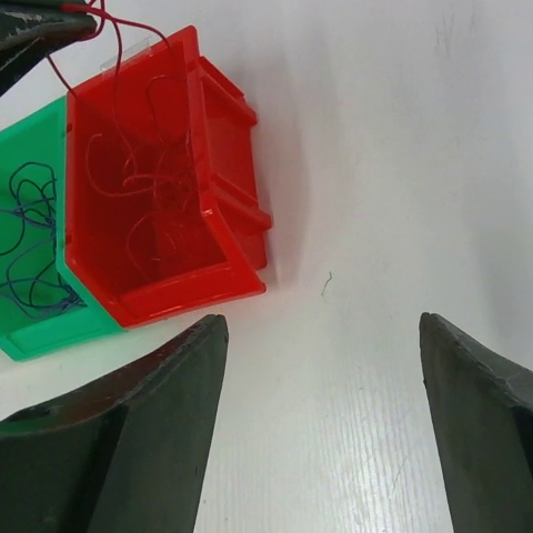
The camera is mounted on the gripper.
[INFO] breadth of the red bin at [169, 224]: 131 mm.
